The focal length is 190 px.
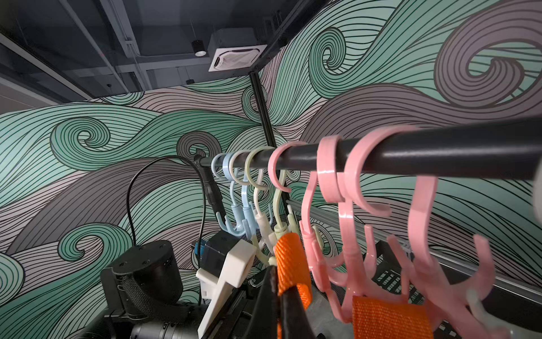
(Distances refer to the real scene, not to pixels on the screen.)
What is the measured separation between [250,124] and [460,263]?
743mm

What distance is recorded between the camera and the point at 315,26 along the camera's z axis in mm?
494

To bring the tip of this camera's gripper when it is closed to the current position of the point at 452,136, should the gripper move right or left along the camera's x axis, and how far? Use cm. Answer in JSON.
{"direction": "right", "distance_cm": 6.5}

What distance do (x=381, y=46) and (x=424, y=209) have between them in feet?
1.312

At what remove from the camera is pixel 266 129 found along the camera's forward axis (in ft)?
2.732

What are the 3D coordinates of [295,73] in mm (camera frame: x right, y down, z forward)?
(62, -279, 602)

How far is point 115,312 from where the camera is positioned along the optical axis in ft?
0.736

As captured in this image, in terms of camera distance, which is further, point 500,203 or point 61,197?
point 61,197

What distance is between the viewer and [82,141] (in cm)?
57.2

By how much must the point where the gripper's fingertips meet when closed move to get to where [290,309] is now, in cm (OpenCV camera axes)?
(0.4, -0.4, -2.9)

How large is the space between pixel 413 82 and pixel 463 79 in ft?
0.234

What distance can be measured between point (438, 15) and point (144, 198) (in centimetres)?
86.9

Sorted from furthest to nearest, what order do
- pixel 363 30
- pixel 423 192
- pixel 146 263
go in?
pixel 363 30, pixel 146 263, pixel 423 192

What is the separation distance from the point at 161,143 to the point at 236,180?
0.578 meters

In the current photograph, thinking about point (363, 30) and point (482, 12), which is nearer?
point (482, 12)

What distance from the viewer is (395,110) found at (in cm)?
39.4

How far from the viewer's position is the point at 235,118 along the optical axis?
79.7 centimetres

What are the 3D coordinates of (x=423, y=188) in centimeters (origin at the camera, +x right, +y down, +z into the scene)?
(7.4, 1.0, 9.6)

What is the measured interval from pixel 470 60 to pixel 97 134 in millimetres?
902

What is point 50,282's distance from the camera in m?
0.557

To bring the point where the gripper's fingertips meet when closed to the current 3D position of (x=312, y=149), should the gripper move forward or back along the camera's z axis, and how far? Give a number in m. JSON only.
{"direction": "forward", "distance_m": 0.032}

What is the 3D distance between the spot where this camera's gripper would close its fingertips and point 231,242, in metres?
0.121

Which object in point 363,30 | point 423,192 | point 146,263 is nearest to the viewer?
point 423,192

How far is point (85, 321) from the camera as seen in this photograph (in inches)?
23.95

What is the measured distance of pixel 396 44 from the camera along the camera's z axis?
0.359m

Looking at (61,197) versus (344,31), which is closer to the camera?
(344,31)

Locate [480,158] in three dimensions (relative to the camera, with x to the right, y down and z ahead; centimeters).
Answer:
(6.9, -0.3, 6.4)
